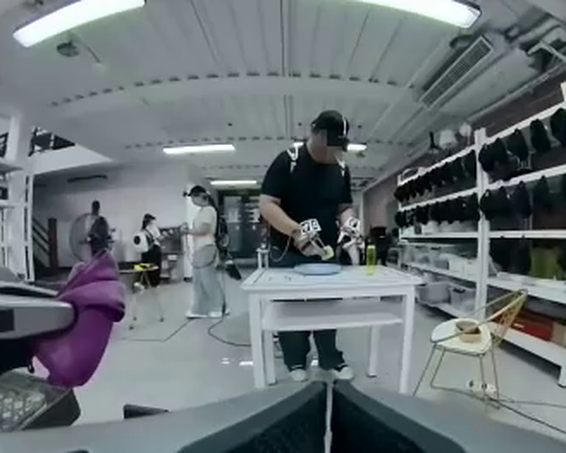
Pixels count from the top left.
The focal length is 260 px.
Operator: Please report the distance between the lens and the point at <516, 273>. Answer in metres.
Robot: I'd say 1.58 metres.
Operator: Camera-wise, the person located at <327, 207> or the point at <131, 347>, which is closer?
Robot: Closer: the person located at <327, 207>
